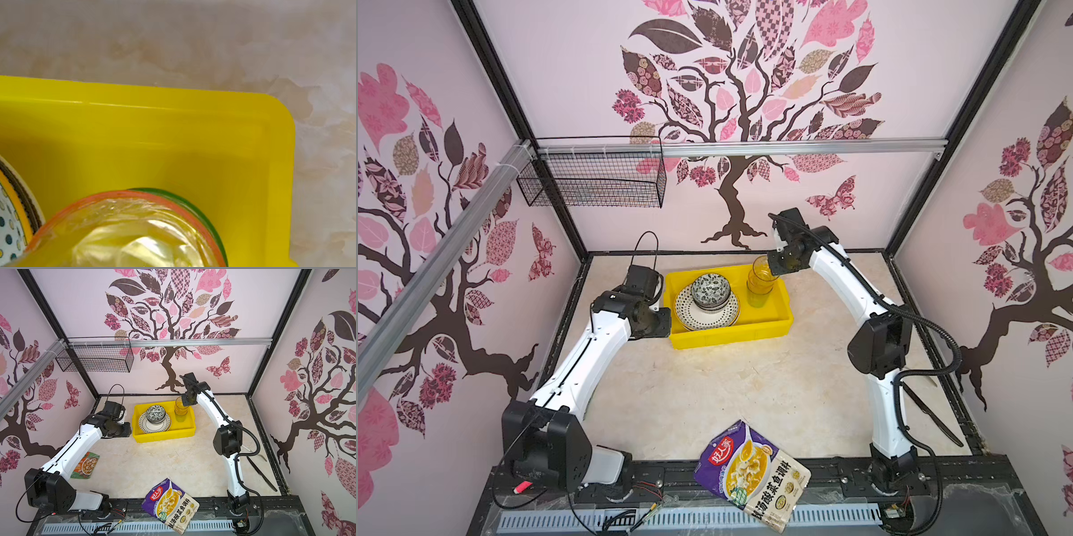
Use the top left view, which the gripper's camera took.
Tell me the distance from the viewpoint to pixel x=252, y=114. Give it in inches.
The depth is 7.3 in.

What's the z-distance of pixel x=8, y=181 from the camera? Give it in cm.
Estimated at 24.1 cm.

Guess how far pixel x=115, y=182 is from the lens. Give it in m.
0.284 m.

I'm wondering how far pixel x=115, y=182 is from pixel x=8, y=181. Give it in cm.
Roughly 7.0 cm in a straight line.

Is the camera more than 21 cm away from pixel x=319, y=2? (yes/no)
yes

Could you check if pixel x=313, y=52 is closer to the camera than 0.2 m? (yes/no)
no

